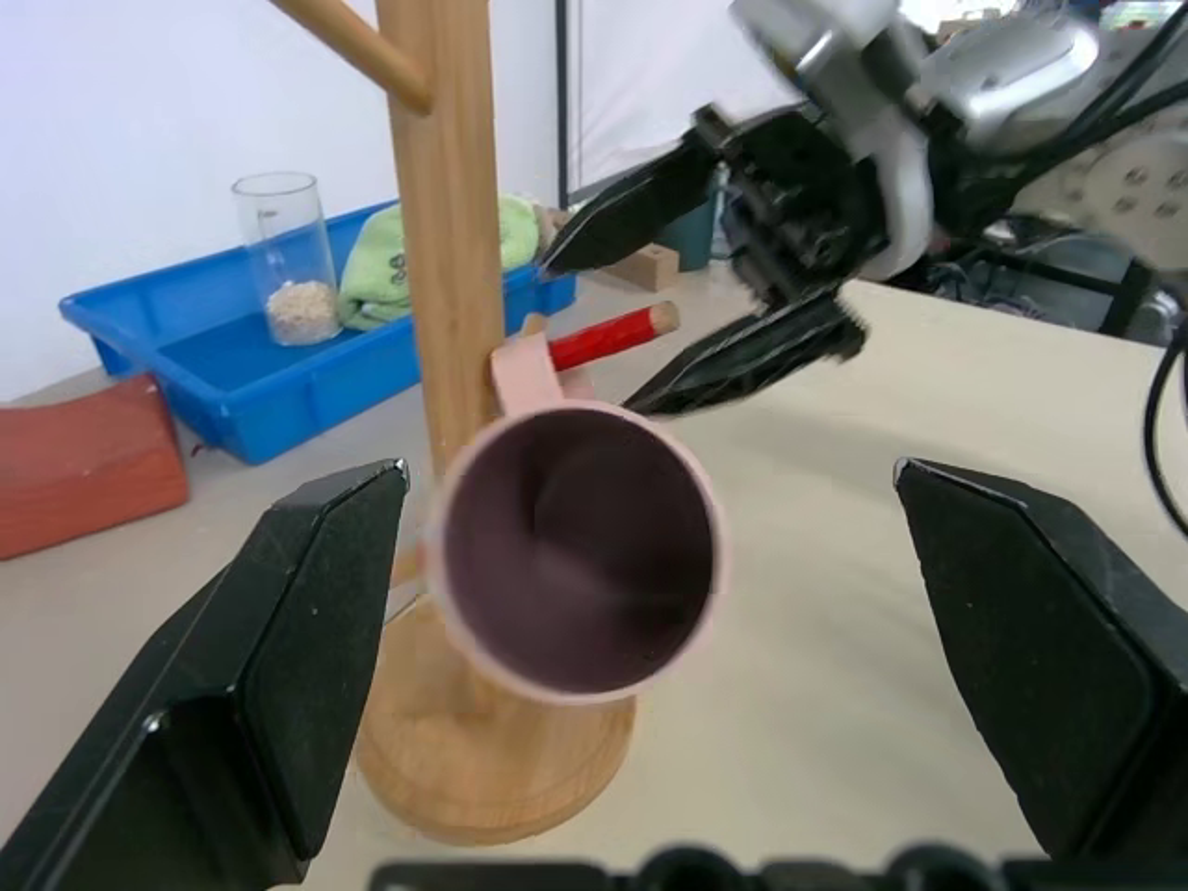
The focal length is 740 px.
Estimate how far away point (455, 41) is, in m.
0.179
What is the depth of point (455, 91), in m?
0.184
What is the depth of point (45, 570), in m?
0.395
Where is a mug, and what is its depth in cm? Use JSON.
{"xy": [576, 555], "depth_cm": 23.4}
